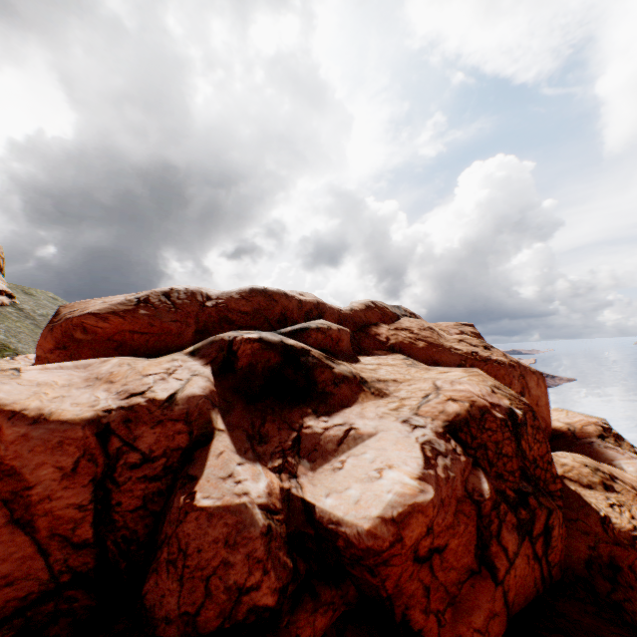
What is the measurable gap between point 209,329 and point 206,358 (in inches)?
202

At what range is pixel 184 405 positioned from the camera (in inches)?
592

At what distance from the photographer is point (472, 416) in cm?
1623

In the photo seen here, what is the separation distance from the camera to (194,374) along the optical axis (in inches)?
700

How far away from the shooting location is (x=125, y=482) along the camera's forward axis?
1299 cm

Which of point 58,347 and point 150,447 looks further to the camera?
point 58,347

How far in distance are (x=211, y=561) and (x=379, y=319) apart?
2540cm

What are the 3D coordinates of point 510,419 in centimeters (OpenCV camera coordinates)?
(996, 524, 1644)

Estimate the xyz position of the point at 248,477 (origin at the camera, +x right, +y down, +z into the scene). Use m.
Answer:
(-2.78, 6.36, 12.72)

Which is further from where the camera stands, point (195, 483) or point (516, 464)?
point (516, 464)

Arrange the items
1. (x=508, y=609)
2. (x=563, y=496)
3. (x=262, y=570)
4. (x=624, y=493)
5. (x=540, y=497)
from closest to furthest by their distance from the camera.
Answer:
(x=262, y=570) < (x=508, y=609) < (x=540, y=497) < (x=563, y=496) < (x=624, y=493)

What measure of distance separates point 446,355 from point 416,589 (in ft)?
71.0

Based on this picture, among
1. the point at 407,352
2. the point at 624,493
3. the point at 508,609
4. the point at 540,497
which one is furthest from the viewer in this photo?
the point at 407,352

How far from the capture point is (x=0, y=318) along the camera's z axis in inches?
2209

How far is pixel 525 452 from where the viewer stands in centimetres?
1688

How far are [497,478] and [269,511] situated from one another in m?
10.2

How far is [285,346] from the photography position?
20.5 metres

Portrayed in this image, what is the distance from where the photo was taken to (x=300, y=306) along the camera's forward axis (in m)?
27.6

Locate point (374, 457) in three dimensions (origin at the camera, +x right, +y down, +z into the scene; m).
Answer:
(2.49, 6.17, 14.10)

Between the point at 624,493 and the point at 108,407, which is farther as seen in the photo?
the point at 624,493

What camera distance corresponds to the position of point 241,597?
402 inches

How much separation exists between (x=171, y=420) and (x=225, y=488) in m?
4.36

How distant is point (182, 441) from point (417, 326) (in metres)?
25.4
